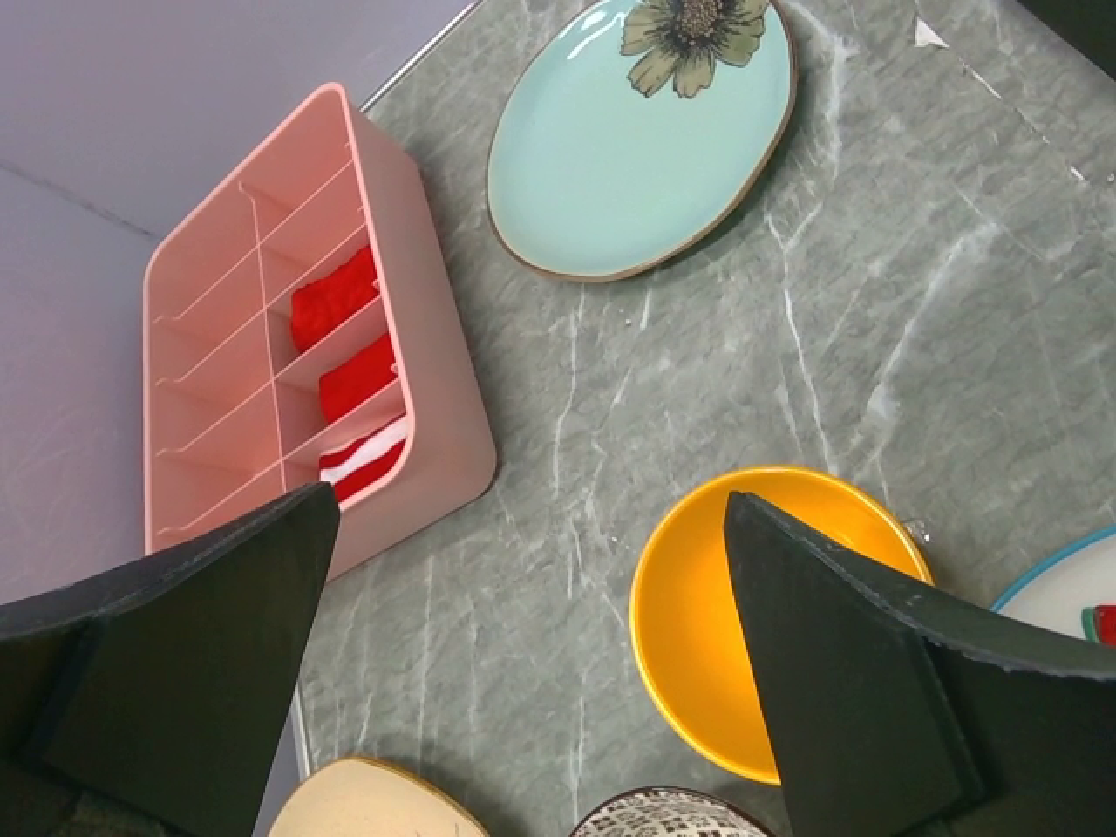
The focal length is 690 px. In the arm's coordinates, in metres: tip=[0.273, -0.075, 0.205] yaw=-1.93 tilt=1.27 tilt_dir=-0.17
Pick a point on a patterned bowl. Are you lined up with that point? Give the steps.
Patterned bowl: pixel (649, 811)
Spot straight below the gripper: (768, 588)
Offset right in the picture ~ -0.035 m
Offset up in the picture ~ -0.085 m
Picture right, in the arm's axes = (cos(yaw), sin(yaw)) = (cos(-1.93), sin(-1.93)) = (-0.352, -0.936)
Picture up, in the arm's axes = (-sin(yaw), cos(yaw)) = (0.936, -0.352)
Move = offset right * picture right + offset up * picture up = -0.035 * (-0.352, -0.936) + (-0.085) * (0.936, -0.352) = (-0.067, 0.063) m
Target = tip + move = (0.273, -0.075) + (-0.067, 0.063) = (0.206, -0.012) m
Distance to move = sqrt((-0.067)**2 + 0.063**2) = 0.092 m
Lined up (within 0.02 m)? 0.092 >= 0.02, so no
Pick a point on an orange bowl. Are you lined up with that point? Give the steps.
Orange bowl: pixel (687, 640)
Spot straight below the gripper: (768, 588)
Offset right in the picture ~ -0.024 m
Offset up in the picture ~ -0.024 m
Picture right, in the arm's axes = (cos(yaw), sin(yaw)) = (cos(-1.93), sin(-1.93)) = (-0.352, -0.936)
Picture up, in the arm's axes = (-sin(yaw), cos(yaw)) = (0.936, -0.352)
Move = offset right * picture right + offset up * picture up = -0.024 * (-0.352, -0.936) + (-0.024) * (0.936, -0.352) = (-0.014, 0.031) m
Target = tip + move = (0.273, -0.075) + (-0.014, 0.031) = (0.259, -0.044) m
Distance to move = sqrt((-0.014)**2 + 0.031**2) = 0.034 m
Lined up (within 0.02 m)? 0.034 >= 0.02, so no
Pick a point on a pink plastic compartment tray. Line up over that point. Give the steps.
Pink plastic compartment tray: pixel (238, 435)
Spot straight below the gripper: (768, 588)
Offset right in the picture ~ -0.345 m
Offset up in the picture ~ 0.115 m
Picture right, in the arm's axes = (cos(yaw), sin(yaw)) = (cos(-1.93), sin(-1.93)) = (-0.352, -0.936)
Picture up, in the arm's axes = (-sin(yaw), cos(yaw)) = (0.936, -0.352)
Move = offset right * picture right + offset up * picture up = -0.345 * (-0.352, -0.936) + 0.115 * (0.936, -0.352) = (0.229, 0.282) m
Target = tip + move = (0.273, -0.075) + (0.229, 0.282) = (0.502, 0.207) m
Distance to move = sqrt(0.229**2 + 0.282**2) = 0.363 m
Already lined up (within 0.02 m)? 0.363 >= 0.02, so no
